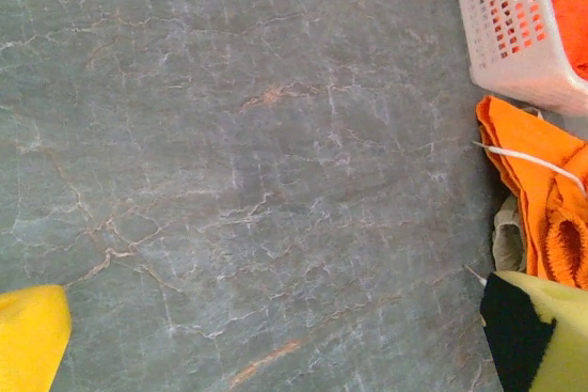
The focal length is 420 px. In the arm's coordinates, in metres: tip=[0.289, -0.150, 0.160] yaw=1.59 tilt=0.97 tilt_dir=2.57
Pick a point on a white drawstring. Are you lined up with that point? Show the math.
White drawstring: pixel (497, 150)
Where the gripper would land if it went straight down: (89, 283)
Gap right in the image ≈ 0.386 m
Gap up in the image ≈ 0.123 m
Image right, in the arm's axes = (cos(yaw), sin(yaw)) = (cos(1.59), sin(1.59)) = (-0.019, 1.000)
Image up, in the arm's axes = (-sin(yaw), cos(yaw)) = (-1.000, -0.019)
Move = gap right · image right + gap up · image up = 0.386 · (-0.019, 1.000) + 0.123 · (-1.000, -0.019) = (-0.130, 0.384) m
Target = tip + move = (0.289, -0.150) + (-0.130, 0.384) = (0.159, 0.234) m
Length of the move = √((-0.130)² + 0.384²) = 0.405 m
Lined up (within 0.02 m)? 0.405 ≥ 0.02, so no
